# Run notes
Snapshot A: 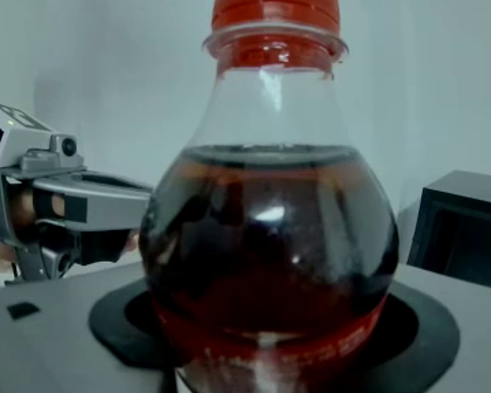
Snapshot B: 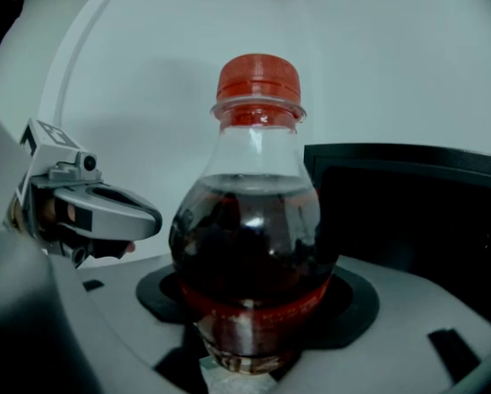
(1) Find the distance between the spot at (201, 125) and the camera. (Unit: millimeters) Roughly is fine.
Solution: 405 millimetres.
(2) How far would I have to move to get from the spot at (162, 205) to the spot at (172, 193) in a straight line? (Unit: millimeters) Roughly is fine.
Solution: 50 millimetres or so.
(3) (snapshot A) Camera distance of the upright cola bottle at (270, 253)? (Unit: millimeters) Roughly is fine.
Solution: Around 53 millimetres.
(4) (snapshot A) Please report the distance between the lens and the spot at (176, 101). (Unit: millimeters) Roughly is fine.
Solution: It's 420 millimetres away.
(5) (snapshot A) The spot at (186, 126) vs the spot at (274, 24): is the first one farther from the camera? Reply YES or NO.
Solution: YES.
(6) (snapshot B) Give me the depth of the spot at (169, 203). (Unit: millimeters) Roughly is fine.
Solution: The depth is 404 millimetres.
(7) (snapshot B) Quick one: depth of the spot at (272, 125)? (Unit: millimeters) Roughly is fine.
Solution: Roughly 65 millimetres from the viewpoint.
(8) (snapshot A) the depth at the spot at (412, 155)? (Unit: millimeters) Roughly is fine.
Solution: About 585 millimetres from the camera.
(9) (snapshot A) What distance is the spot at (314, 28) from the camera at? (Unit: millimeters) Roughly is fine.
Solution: That's 56 millimetres.
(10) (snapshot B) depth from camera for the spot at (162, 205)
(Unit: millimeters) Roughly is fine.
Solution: Looks like 395 millimetres.
